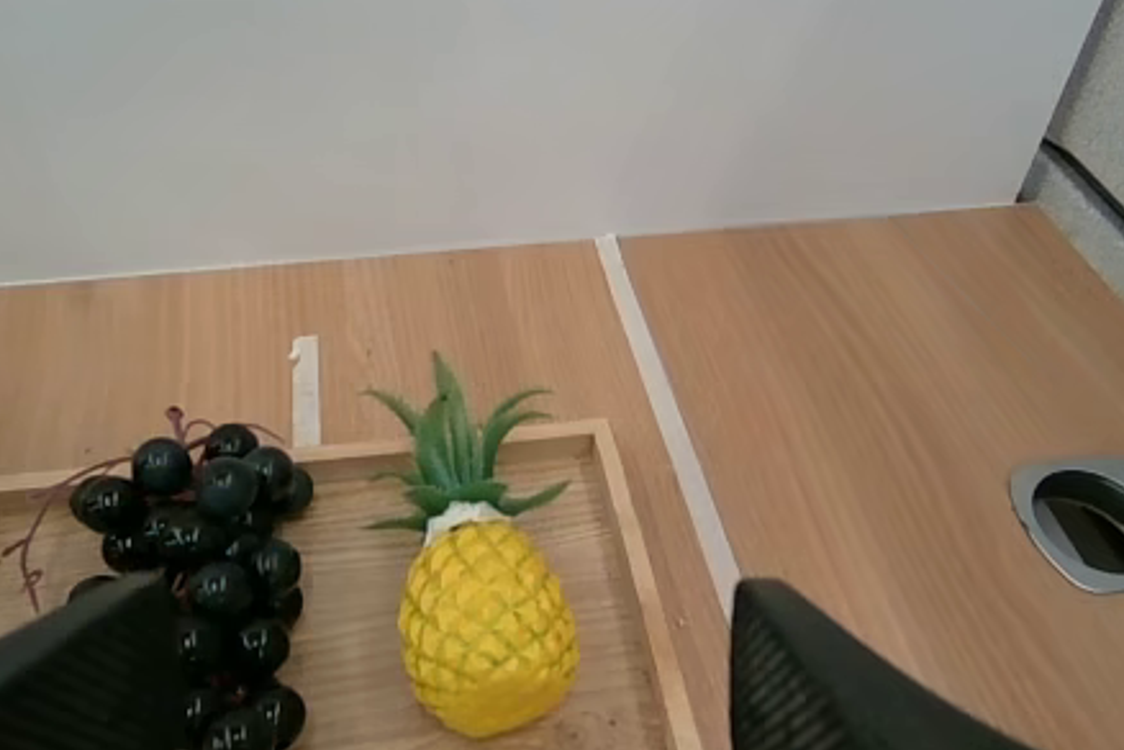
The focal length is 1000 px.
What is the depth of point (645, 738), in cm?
34.3
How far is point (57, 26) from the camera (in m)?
0.420
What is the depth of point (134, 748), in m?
0.103
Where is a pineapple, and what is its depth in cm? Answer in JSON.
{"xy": [488, 625], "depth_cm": 30.9}
